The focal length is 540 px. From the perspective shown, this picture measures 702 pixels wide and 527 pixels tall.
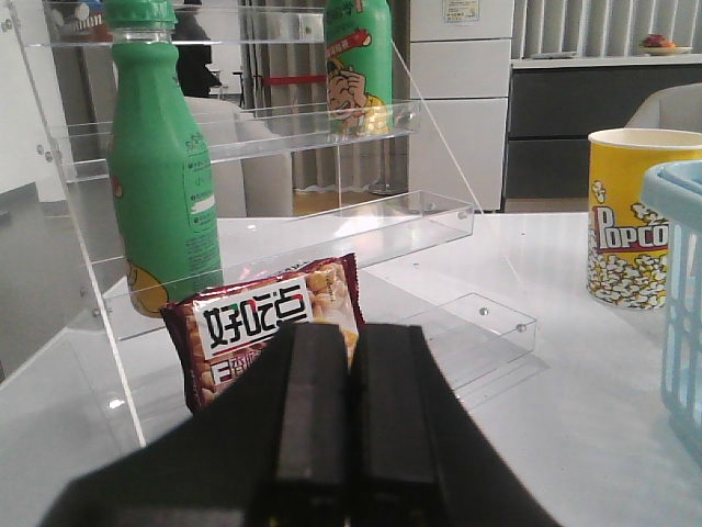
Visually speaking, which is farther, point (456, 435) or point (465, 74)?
point (465, 74)

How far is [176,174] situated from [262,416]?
29.7cm

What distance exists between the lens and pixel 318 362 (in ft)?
0.319

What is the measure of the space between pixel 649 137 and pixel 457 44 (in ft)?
9.364

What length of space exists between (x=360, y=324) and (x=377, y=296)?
23.3 cm

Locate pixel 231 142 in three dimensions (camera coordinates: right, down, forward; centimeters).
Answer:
(-10.0, -8.1, 45.1)

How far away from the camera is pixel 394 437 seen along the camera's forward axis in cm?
7.6

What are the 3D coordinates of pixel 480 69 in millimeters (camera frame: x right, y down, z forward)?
(779, -1021, 3260)

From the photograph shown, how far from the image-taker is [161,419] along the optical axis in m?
0.435

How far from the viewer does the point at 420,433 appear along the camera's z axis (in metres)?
0.077

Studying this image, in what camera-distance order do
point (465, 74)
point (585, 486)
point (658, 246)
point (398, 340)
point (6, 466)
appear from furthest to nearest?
point (465, 74), point (658, 246), point (6, 466), point (585, 486), point (398, 340)

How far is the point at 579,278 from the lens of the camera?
664 millimetres

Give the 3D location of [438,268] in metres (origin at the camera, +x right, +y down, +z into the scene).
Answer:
(0.115, 0.039, 0.716)

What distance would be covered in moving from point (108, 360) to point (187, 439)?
51.1 cm

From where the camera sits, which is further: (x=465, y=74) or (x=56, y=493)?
(x=465, y=74)

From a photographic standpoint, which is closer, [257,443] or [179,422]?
[257,443]

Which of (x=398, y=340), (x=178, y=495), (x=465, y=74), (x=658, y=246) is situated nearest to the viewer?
(x=178, y=495)

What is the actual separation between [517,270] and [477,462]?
2.142ft

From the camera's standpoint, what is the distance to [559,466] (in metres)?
0.371

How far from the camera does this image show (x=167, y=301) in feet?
1.203

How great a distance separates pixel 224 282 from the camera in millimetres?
380

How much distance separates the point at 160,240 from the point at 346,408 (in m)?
0.302

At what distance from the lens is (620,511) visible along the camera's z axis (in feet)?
1.094
